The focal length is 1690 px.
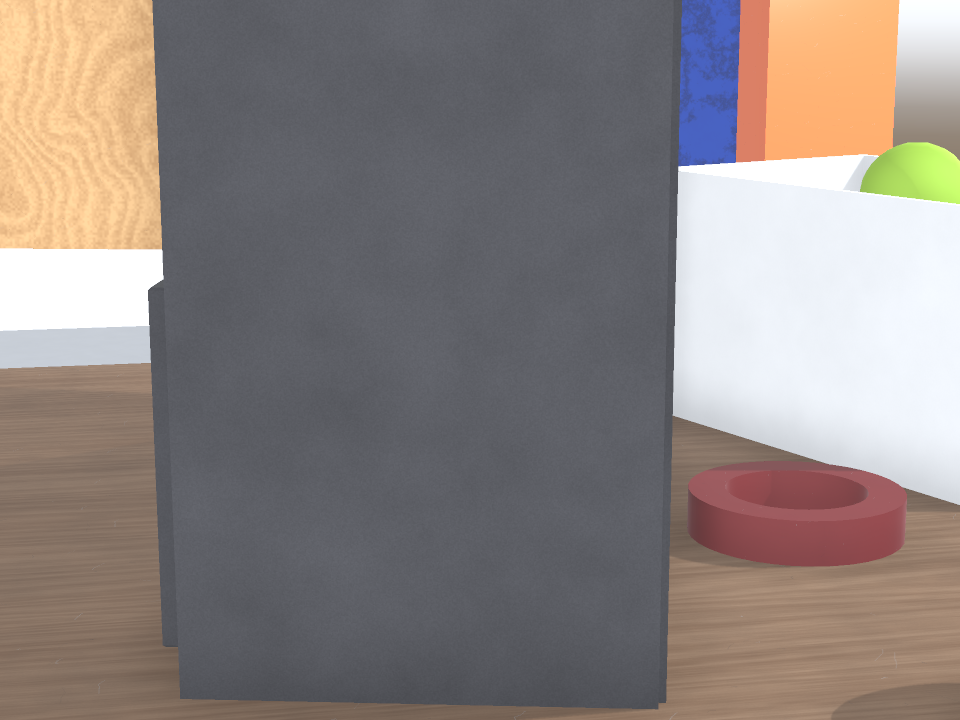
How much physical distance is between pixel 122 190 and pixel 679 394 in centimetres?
57.4

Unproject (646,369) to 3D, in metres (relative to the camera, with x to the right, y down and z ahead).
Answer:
(0.065, 0.004, 0.654)

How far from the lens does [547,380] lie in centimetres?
65.7

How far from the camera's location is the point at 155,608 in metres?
0.798

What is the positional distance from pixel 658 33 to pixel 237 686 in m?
0.311

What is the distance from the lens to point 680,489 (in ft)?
3.261

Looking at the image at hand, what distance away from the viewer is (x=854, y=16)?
2.777 m

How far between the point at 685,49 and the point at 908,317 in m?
2.071

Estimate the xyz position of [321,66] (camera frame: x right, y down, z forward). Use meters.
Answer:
(-0.060, -0.111, 0.637)

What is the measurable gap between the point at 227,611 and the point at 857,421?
479mm

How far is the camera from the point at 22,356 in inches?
195.94

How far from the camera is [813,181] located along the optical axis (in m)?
1.236

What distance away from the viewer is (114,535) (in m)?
0.909

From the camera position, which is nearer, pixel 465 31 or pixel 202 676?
pixel 465 31

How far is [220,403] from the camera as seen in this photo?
0.667m

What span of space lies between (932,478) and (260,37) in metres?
0.521

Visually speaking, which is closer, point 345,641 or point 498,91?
point 498,91

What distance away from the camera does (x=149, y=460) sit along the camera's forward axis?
1.059 meters

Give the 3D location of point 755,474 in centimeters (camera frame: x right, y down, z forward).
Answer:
(15.4, 6.4, 94.2)

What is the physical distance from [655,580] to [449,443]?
0.324ft
